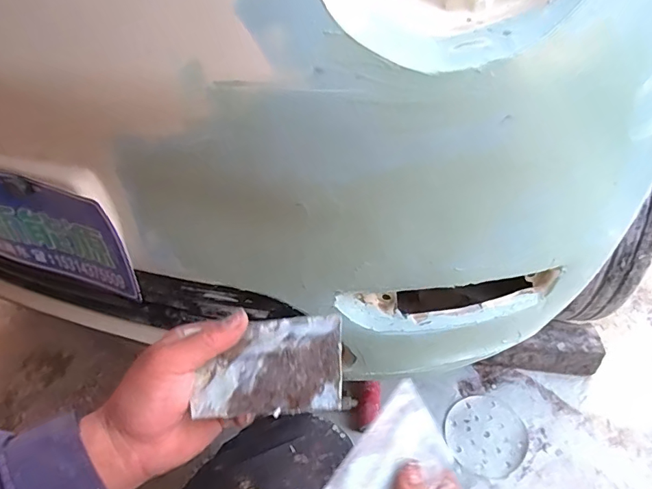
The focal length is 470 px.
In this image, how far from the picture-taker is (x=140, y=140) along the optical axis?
15.87 inches

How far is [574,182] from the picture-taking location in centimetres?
43.3

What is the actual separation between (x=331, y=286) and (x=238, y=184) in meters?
0.145

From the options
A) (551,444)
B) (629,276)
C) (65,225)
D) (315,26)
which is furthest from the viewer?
(551,444)

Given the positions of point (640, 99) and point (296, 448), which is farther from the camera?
point (296, 448)

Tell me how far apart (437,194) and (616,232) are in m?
0.243

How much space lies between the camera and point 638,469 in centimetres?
73.8

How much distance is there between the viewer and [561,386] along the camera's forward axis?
0.853 meters

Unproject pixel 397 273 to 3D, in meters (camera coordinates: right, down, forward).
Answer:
(0.074, 0.031, 0.473)

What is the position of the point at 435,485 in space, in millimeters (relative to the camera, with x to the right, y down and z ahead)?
(87, 191, 355)

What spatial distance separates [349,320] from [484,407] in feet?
1.549

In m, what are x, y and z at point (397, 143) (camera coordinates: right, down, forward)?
(0.058, -0.080, 0.379)

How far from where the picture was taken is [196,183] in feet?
1.389

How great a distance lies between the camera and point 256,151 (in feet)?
1.265

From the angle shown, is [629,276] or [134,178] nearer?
[134,178]

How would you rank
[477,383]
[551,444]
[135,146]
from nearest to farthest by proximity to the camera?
[135,146]
[551,444]
[477,383]

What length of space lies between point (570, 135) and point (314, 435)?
430 millimetres

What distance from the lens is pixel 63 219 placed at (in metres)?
0.505

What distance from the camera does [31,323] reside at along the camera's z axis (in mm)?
1116

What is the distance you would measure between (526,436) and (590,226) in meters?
0.486

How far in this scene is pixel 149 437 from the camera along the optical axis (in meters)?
0.341

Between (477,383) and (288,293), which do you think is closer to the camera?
(288,293)

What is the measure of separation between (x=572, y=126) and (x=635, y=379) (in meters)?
0.688
